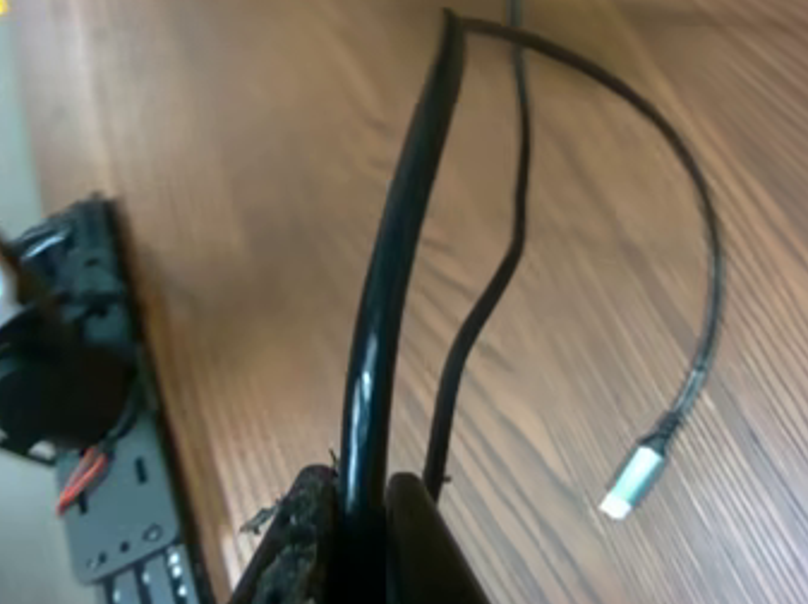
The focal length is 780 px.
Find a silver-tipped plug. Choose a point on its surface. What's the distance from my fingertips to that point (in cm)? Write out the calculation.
Where the fingertips would meet: pixel (377, 509), depth ~ 9.5 cm
Silver-tipped plug: pixel (638, 475), depth ~ 38.5 cm
Ahead = object depth - fingertip depth = 38.5 - 9.5 = 29.0 cm
Right of the fingertips ~ 12.9 cm
Down from the fingertips ~ 9.0 cm
Straight-line distance = sqrt(ahead**2 + right**2 + down**2) = sqrt(29.0**2 + 12.9**2 + 9.0**2) = 33.0 cm
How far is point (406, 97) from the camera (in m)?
0.519
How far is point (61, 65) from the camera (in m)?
0.646
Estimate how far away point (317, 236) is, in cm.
49.9
